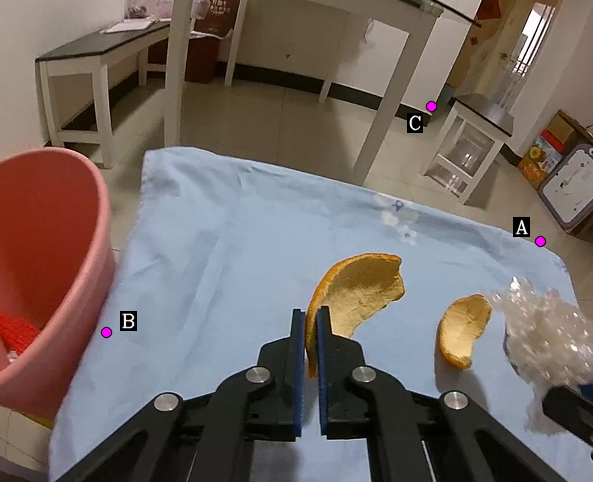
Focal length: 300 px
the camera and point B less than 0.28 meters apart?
Yes
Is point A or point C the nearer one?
Point A
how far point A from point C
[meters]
About 1.21 meters
